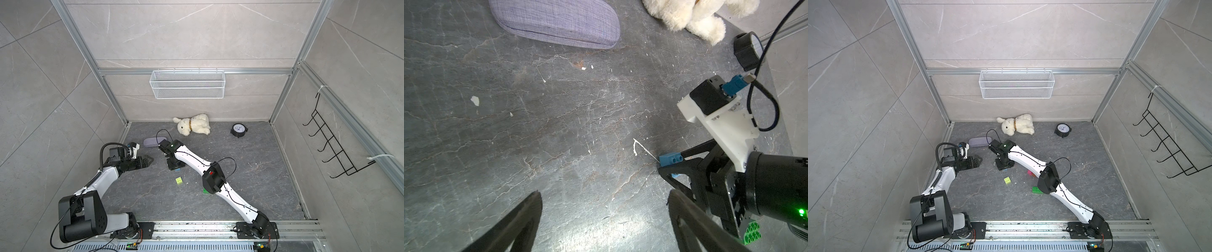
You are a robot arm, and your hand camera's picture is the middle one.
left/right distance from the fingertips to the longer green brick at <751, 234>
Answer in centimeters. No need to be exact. 29 centimeters to the right
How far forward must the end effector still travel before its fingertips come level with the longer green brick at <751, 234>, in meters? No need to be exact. about 0.09 meters
